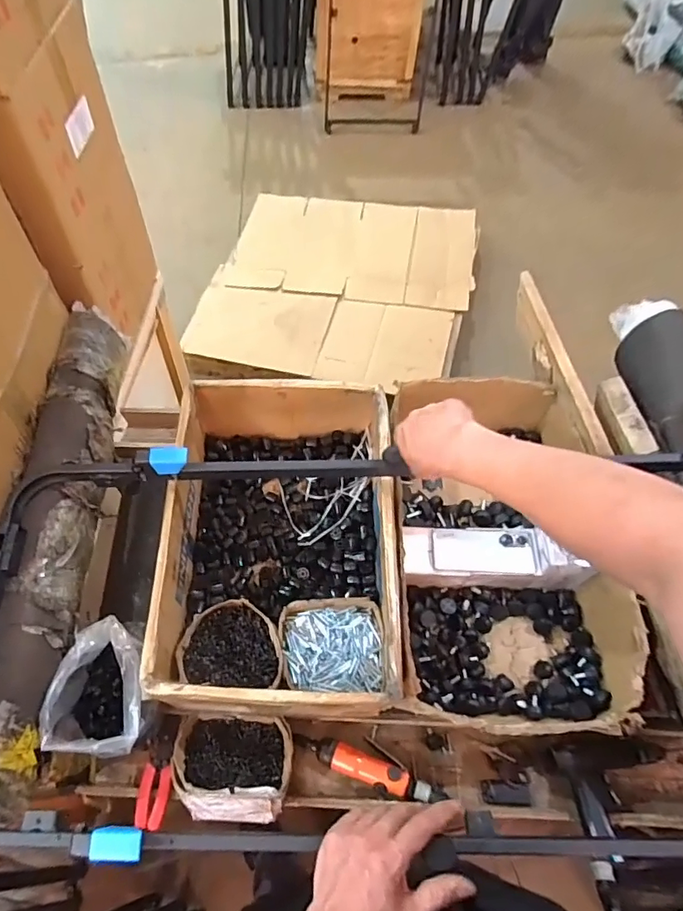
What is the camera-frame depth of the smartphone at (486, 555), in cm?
82.9
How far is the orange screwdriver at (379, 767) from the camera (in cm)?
78.5
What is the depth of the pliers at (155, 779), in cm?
78.2
